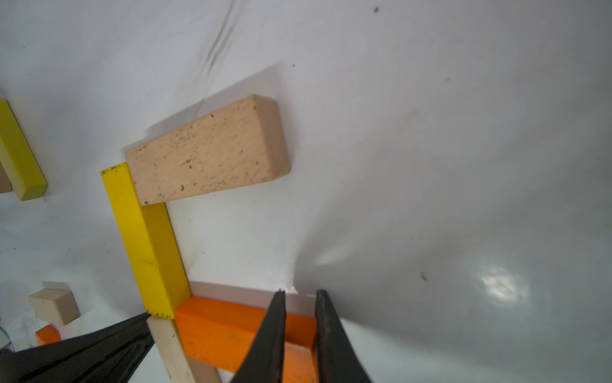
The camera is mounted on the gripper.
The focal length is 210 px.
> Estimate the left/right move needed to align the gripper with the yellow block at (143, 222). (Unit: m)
left by 0.086 meters
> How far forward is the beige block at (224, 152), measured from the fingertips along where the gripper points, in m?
0.017 meters
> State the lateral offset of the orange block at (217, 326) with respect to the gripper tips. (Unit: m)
left by 0.042 meters
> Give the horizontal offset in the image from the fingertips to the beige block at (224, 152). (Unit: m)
left by 0.030 meters
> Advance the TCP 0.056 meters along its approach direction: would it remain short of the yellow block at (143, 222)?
no
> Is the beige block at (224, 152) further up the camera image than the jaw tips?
yes
